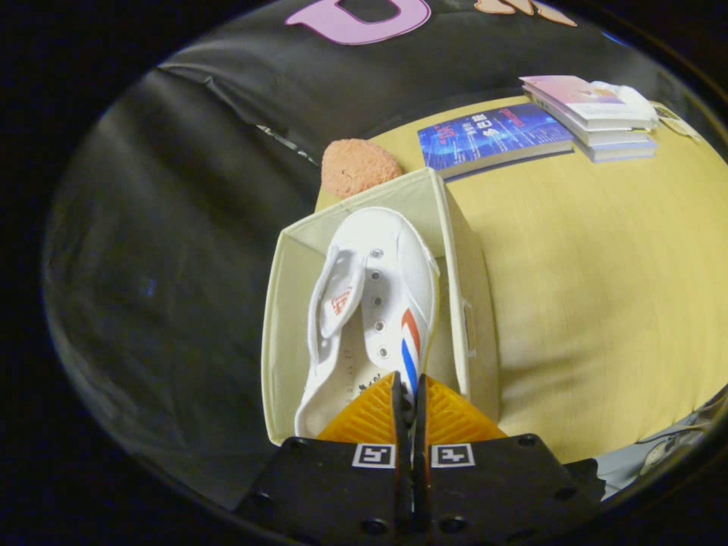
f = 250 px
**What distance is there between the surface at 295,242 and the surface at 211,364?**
approximately 41.0 centimetres

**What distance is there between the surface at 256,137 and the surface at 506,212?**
approximately 68.9 centimetres

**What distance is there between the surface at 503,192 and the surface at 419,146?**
approximately 24.8 centimetres

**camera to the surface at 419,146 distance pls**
approximately 46.3 centimetres

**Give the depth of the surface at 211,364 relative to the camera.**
approximately 45.0 centimetres

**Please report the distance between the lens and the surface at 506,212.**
approximately 30.0 centimetres

